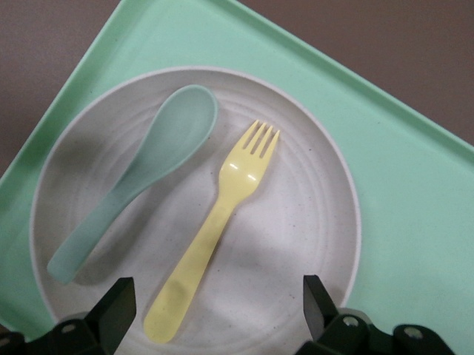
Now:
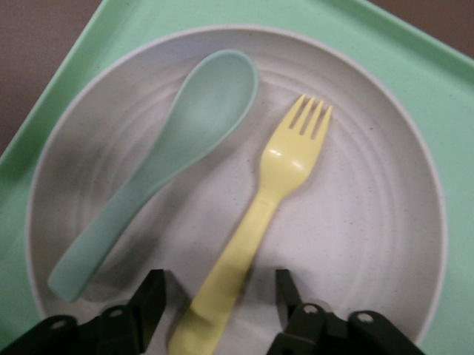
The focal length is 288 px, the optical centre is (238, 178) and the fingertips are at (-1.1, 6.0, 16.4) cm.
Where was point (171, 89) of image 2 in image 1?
[149, 114]
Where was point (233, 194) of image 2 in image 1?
[198, 201]
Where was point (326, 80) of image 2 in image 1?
[273, 109]
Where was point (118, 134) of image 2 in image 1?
[106, 150]
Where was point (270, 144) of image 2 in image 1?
[227, 161]
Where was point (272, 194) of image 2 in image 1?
[229, 201]
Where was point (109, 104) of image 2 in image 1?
[99, 126]
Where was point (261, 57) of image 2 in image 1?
[221, 90]
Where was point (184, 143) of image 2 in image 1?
[158, 158]
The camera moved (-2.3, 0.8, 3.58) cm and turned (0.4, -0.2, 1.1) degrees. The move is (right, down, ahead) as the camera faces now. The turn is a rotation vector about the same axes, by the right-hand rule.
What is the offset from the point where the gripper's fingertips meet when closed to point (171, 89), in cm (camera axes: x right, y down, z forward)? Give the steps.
In image 1: (149, 114)
Lens distortion: small
Without the rotation = (149, 114) rotated by (-0.4, 0.2, -1.1) degrees = (149, 118)
Parallax in y = 118 − 89 = 29 px
Pixels from centre = 118 − 178 = -60 px
Depth = (focal length × move down − pixels from centre × move ahead) ÷ parallax = (288 × 0.8 − (-60) × 3.58) ÷ 29 = (230.4 − (-214.8)) ÷ 29 = 445.2 ÷ 29 = 15.4 cm
Right of the camera = (x − centre x) × depth ÷ focal length = (171 − 238) × 15.4 ÷ 288 = -3.6 cm
Down from the camera = (y − centre y) × depth ÷ focal length = (89 − 178) × 15.4 ÷ 288 = -4.8 cm
From the fingertips = (right, down, depth) − fingertips = (-3.6, -4.8, 15.4) − (-1.1, 6.0, 16.4) = (-2.5, -10.8, -1.0) cm
Is that point where the fingertips would close? no
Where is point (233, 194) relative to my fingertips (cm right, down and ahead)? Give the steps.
In image 1: (198, 201)
Lens distortion: small
Without the rotation = (198, 201) rotated by (-0.4, 0.2, -1.1) degrees = (199, 204)
Parallax in x = 199 − 233 = -34 px
Pixels from centre = 199 − 238 = -39 px
Depth = (focal length × move right − pixels from centre × move ahead) ÷ parallax = (288 × (-2.3) − (-39) × 3.58) ÷ (-34) = (-662.4 − (-139.62)) ÷ (-34) = -522.78 ÷ (-34) = 15.4 cm
Right of the camera = (x − centre x) × depth ÷ focal length = (233 − 238) × 15.4 ÷ 288 = -0.3 cm
Down from the camera = (y − centre y) × depth ÷ focal length = (194 − 178) × 15.4 ÷ 288 = 0.9 cm
From the fingertips = (right, down, depth) − fingertips = (-0.3, 0.9, 15.4) − (-1.1, 6.0, 16.4) = (0.8, -5.1, -1.0) cm
Is that point where the fingertips would close? no
